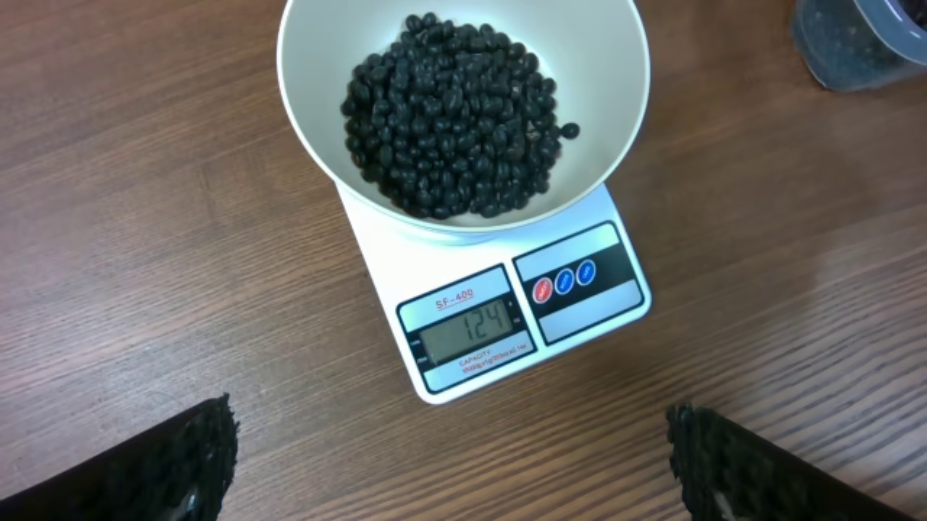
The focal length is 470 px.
Input: Tell me whether the bowl near [584, 36] is above or below the gripper axis in the wrist view, and how far. Answer in centimeters. Round it.
Output: Up 7 centimetres
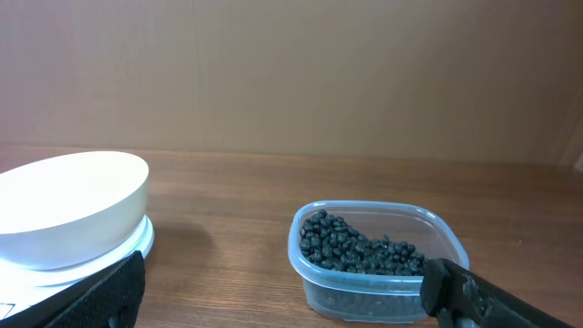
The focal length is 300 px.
Input: Tell me whether the scale near [29, 286] is above or below the gripper axis in the wrist view, and how far. Answer in centimeters. Round it.
Output: Down 15 centimetres
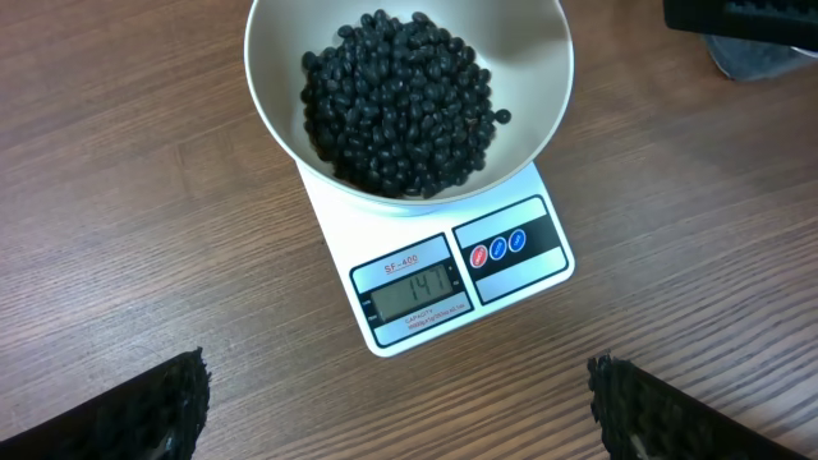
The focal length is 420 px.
Input: Tell me whether the bowl near [515, 32] is above or below the gripper axis in the wrist view, and how far. Answer in centimeters. Round it.
Output: Up 7 centimetres
